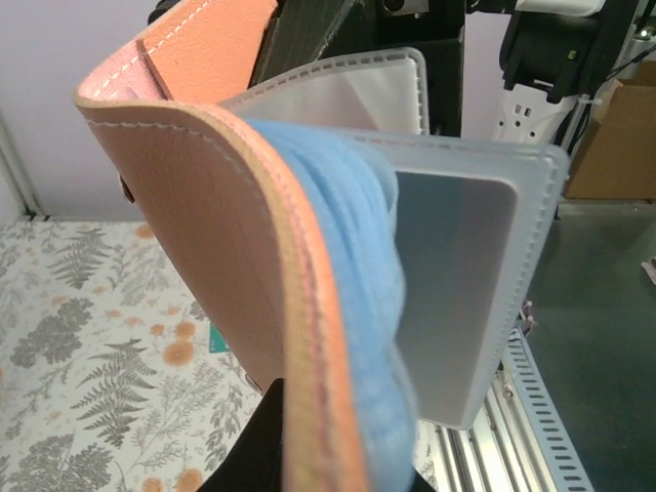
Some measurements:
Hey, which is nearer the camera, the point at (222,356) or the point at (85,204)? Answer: The point at (222,356), I think.
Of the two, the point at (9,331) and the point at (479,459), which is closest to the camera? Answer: Closer: the point at (479,459)
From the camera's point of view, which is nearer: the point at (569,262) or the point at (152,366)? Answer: The point at (152,366) is closer.
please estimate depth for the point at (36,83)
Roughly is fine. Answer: I'd estimate 71 centimetres.
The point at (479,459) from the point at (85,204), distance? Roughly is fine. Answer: They're about 82 centimetres apart.
